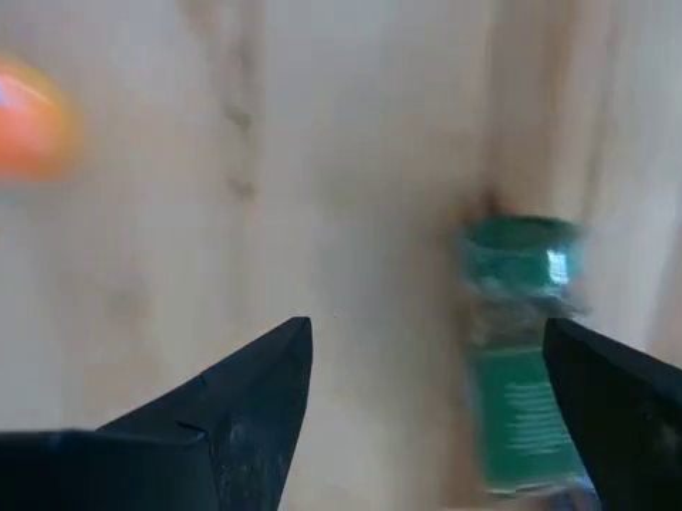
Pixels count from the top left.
For the surface at <414, 412> versus the green jar at pixel <515, 354>, closer to the camera is the green jar at pixel <515, 354>.
The distance from the camera to the surface at <542, 91> is 16.7 cm.
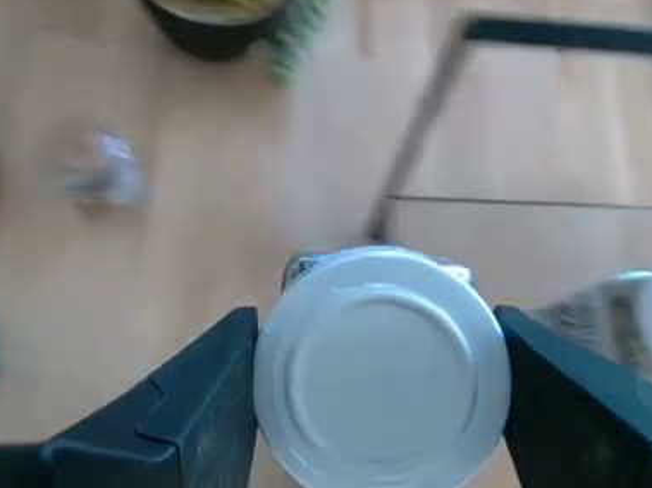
For the surface at <93, 260> versus the white-lidded spice jar at pixel <384, 375>, closer to the camera is the white-lidded spice jar at pixel <384, 375>.
The distance from the camera to the surface at <572, 165> is 36.4 cm.
